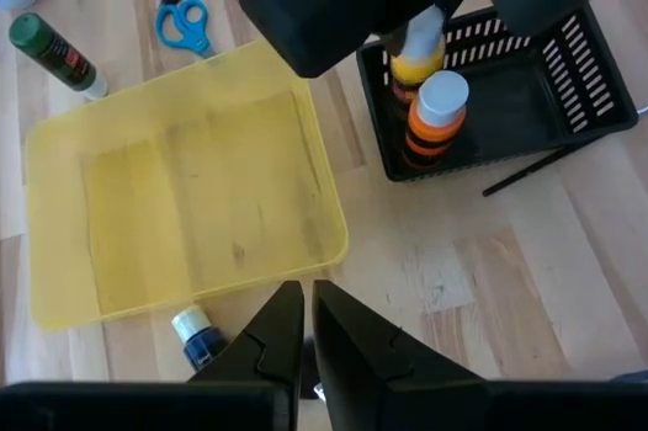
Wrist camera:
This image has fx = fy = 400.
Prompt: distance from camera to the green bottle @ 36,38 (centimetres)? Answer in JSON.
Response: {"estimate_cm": 33.7}

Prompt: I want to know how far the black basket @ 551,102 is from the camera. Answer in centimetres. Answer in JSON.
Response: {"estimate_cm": 30.7}

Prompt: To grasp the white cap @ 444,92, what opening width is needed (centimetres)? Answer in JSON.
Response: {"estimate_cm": 2.7}

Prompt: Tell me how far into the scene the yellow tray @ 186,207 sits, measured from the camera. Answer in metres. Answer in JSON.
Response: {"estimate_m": 0.372}

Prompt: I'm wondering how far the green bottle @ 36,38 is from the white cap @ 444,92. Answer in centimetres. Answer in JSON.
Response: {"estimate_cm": 33.0}

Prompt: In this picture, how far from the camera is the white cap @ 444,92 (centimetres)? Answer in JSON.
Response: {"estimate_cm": 23.1}

